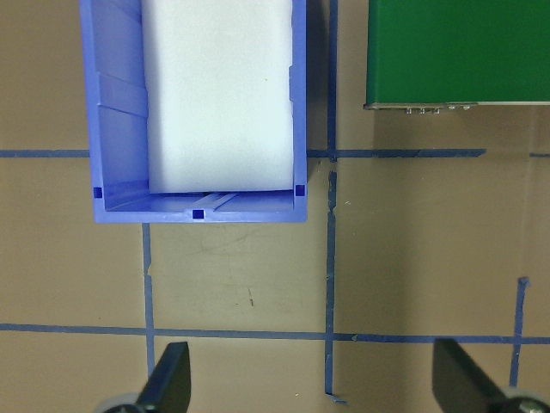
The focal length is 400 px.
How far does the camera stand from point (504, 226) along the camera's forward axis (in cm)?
48.9

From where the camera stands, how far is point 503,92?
15.83 inches

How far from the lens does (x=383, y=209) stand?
497mm

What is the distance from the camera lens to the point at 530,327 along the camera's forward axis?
503 millimetres

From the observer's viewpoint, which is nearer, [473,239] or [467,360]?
[467,360]

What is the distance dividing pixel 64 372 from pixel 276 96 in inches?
18.83

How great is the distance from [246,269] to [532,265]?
0.359 m

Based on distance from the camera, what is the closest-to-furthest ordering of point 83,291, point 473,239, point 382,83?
point 382,83 → point 473,239 → point 83,291

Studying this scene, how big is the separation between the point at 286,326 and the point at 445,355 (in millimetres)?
414

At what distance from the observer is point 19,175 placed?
0.524m

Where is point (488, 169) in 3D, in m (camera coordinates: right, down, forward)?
(0.255, -0.046, 0.481)

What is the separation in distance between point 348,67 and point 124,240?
1.183 feet

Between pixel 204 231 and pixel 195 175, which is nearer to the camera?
pixel 195 175

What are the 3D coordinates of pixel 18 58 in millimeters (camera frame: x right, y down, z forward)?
(-331, -189, 504)

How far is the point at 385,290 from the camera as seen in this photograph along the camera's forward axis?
510 mm

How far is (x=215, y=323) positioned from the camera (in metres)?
0.533

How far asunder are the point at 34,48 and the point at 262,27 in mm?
295

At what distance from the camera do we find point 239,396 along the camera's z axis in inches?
21.42

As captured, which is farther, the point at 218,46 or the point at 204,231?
the point at 204,231

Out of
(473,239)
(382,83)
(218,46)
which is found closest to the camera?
(382,83)

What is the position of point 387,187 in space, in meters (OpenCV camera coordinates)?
(0.135, -0.025, 0.493)

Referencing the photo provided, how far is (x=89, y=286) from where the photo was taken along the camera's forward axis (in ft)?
1.767

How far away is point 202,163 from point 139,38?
15.8 cm
